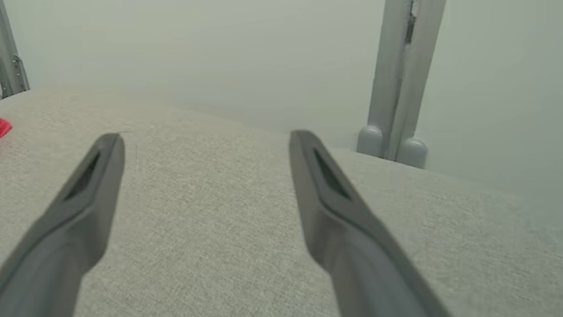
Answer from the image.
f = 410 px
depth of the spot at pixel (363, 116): 30.0 in
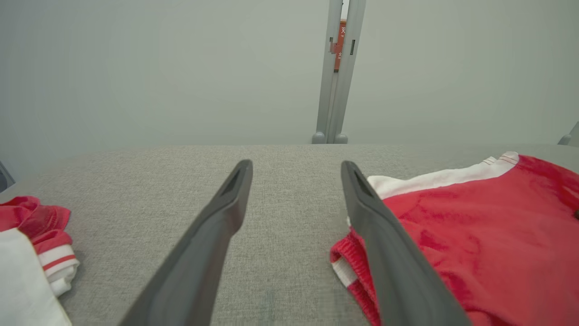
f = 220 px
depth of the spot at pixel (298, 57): 22.1 in
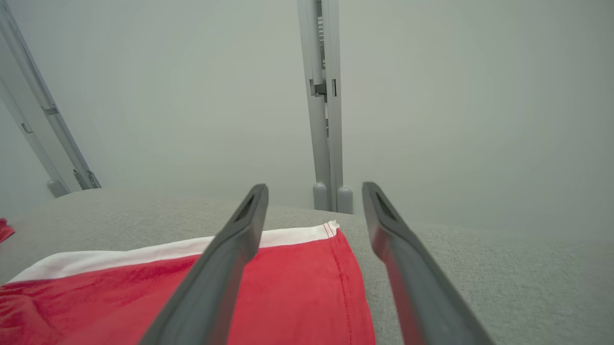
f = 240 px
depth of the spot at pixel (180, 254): 9.0 in
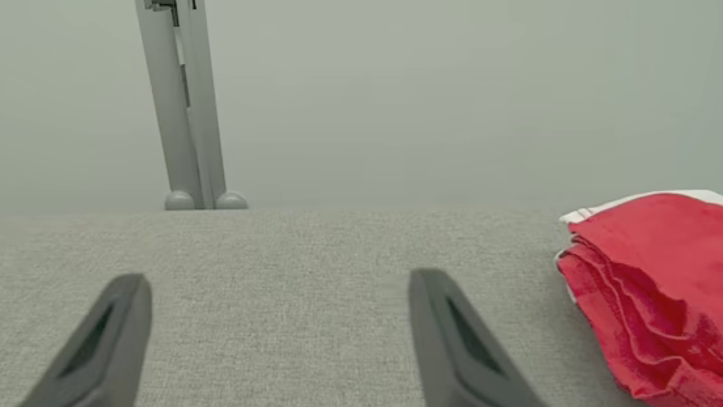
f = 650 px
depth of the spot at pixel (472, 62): 29.1 in
